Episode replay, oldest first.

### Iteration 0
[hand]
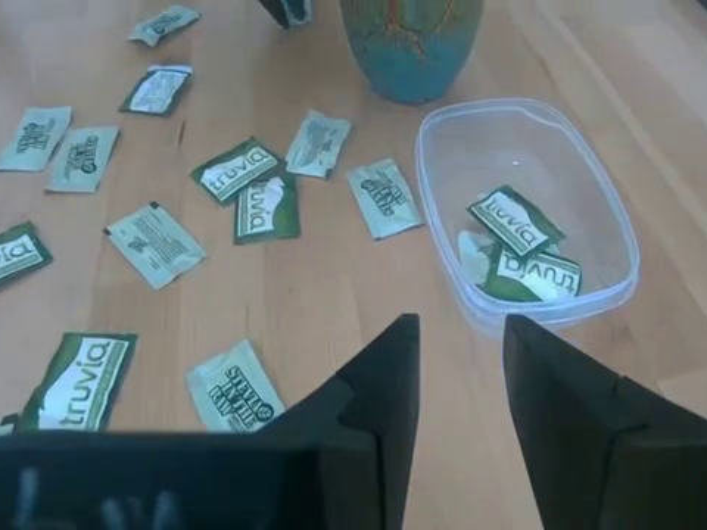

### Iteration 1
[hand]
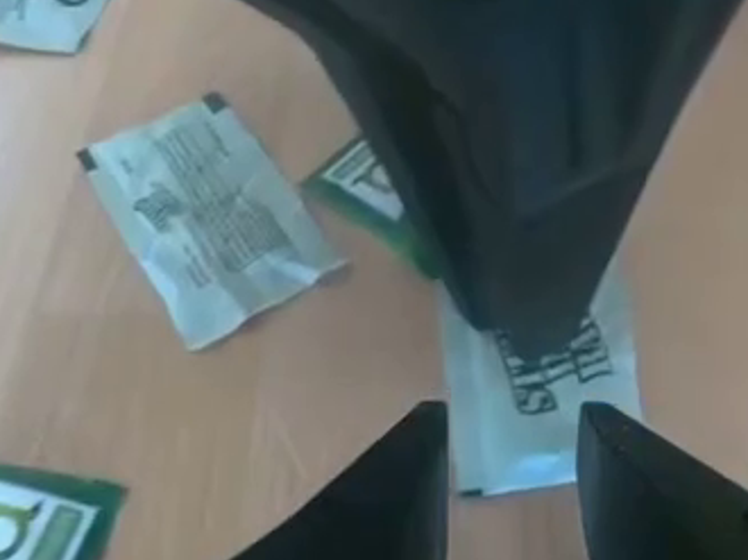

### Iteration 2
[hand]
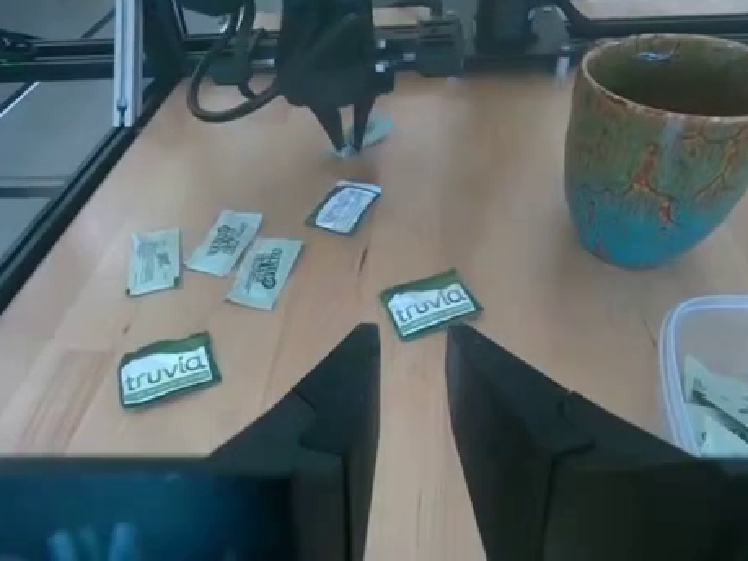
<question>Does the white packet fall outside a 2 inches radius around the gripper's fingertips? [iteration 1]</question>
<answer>yes</answer>
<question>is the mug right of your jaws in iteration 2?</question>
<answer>yes</answer>
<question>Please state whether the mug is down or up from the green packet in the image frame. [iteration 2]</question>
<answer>up</answer>
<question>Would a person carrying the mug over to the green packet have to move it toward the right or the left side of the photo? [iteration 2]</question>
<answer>left</answer>
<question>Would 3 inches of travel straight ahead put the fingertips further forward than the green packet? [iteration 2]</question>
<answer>no</answer>
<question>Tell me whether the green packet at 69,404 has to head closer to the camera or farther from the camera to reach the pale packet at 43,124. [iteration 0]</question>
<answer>farther</answer>
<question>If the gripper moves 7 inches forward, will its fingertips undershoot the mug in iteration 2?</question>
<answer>yes</answer>
